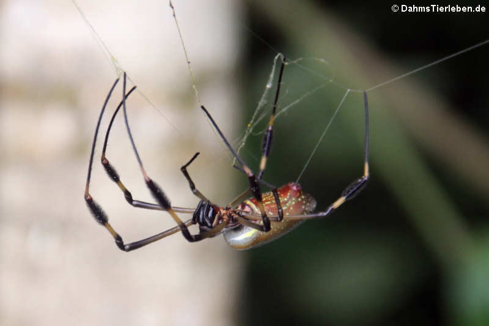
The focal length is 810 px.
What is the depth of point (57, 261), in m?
0.286
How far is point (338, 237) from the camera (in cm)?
31.6
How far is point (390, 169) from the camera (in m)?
0.292
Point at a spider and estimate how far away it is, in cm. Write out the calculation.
Position in the image: (238, 213)
Edges: (87, 188), (351, 198)
Apparent size = √((351 - 87)² + (198 - 188)²) = 264 px
Physical size ≈ 7.5 cm
Depth = focal length · physical size / apparent size = 810 · 7.5 / 264 = 23.0 cm
